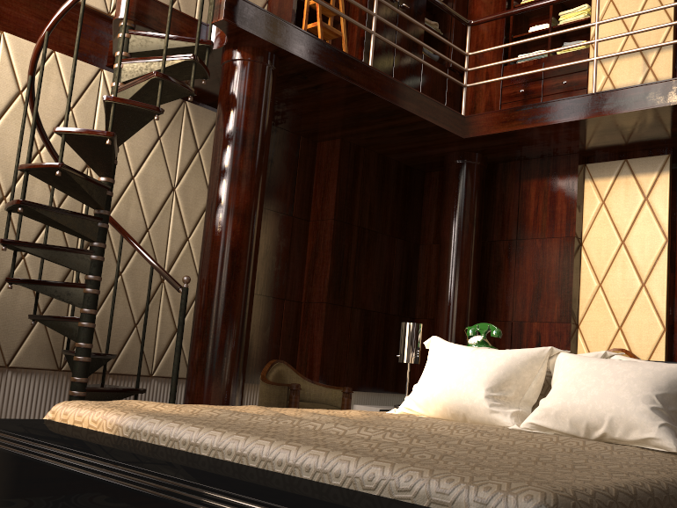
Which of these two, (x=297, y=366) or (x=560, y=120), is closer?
(x=560, y=120)

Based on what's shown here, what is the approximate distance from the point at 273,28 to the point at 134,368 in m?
2.14

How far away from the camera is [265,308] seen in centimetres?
546

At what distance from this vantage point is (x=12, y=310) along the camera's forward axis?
412 cm

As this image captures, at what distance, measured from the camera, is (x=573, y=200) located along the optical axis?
5562mm

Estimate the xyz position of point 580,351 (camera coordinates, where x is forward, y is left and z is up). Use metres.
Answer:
(5.44, -1.68, -0.67)

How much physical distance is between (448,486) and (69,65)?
3891 millimetres

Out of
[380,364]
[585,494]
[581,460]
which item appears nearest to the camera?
[585,494]

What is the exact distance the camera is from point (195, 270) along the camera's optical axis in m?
5.02

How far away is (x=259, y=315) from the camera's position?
17.7 feet

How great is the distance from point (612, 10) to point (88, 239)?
4103 millimetres

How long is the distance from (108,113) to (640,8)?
153 inches

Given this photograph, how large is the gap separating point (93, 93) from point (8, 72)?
1.67 ft

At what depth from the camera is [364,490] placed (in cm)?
131

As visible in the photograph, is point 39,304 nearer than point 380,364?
Yes

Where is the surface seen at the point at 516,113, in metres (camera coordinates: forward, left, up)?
(5.24, -1.19, 0.94)

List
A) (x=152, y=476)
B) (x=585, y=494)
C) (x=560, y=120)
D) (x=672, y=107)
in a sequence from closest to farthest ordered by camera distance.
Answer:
1. (x=585, y=494)
2. (x=152, y=476)
3. (x=672, y=107)
4. (x=560, y=120)

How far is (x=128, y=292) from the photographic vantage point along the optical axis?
15.3ft

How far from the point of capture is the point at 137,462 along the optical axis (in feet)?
4.59

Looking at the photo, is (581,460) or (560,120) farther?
(560,120)

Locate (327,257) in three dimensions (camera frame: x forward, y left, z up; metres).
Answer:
(5.62, 0.08, -0.03)

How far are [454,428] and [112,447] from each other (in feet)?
3.02

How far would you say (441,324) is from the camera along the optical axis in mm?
5678
